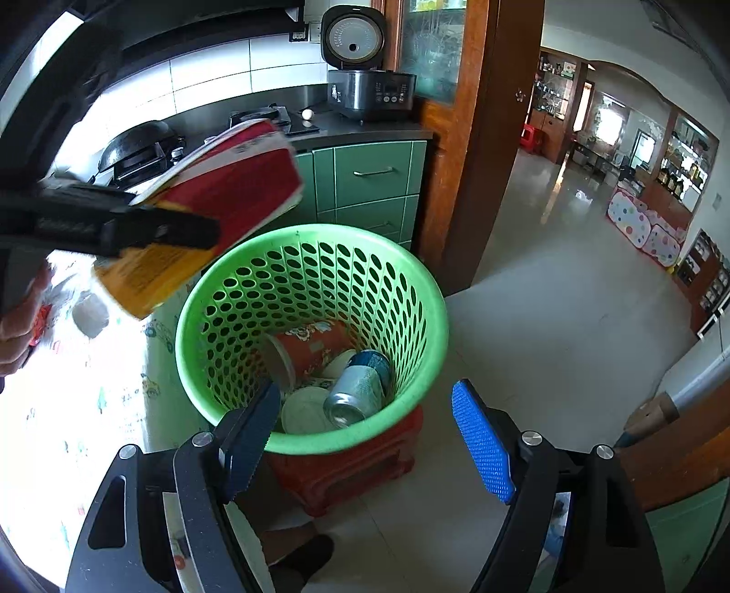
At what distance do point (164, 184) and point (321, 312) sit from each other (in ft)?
1.087

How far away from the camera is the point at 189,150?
66.0cm

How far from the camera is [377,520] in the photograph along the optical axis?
27.81 inches

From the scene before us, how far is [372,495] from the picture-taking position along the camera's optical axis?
762 mm

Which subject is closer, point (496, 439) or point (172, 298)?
point (496, 439)

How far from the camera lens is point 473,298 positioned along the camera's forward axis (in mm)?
1356

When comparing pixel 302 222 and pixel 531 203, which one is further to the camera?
pixel 531 203

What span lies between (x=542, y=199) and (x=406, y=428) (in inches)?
115.10

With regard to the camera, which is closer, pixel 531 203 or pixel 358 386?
pixel 358 386

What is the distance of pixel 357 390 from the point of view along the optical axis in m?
0.314

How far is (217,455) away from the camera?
65mm

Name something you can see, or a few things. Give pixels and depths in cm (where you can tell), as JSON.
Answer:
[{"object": "can", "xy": [361, 388], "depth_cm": 31.9}, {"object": "white lid", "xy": [306, 411], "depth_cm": 34.2}, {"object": "patterned cloth", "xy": [91, 411]}, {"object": "red stool", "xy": [347, 470], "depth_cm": 42.0}, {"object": "bottle", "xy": [245, 182], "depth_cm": 13.5}, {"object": "basket", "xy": [411, 282], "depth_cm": 30.8}]

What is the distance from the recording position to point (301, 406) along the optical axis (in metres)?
0.347

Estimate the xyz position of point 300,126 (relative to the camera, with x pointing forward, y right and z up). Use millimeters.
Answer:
(738, -199, 585)

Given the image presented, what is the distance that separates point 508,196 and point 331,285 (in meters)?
2.519

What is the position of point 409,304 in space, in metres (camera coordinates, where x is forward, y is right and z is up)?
(0.321, 0.053, 0.007)

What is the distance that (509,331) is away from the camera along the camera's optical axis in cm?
123.2

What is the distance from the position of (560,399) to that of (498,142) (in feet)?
3.571
